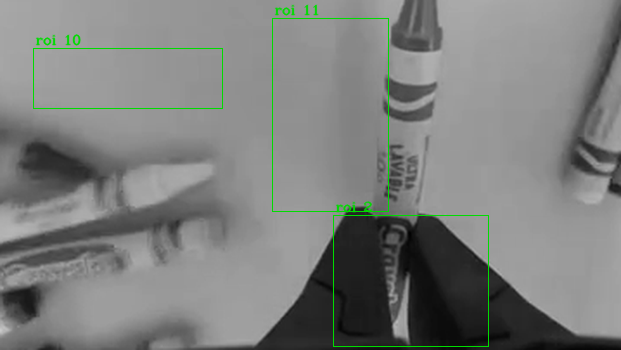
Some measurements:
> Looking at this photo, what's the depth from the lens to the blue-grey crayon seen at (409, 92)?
The camera is 89 millimetres from the blue-grey crayon seen at (409, 92).
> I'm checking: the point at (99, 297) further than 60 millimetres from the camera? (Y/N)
Y
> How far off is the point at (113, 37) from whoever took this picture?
Looks like 111 millimetres.
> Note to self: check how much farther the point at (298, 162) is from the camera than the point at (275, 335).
58 millimetres more distance.
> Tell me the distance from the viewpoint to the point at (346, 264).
Somewhere near 83 millimetres.
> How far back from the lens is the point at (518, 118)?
The camera is 120 millimetres from the point at (518, 118).
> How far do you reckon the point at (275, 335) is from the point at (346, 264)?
Around 21 millimetres, point to point.
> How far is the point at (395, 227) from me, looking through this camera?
The camera is 98 millimetres from the point at (395, 227).
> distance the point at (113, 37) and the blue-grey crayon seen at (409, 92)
Somewhere around 60 millimetres.
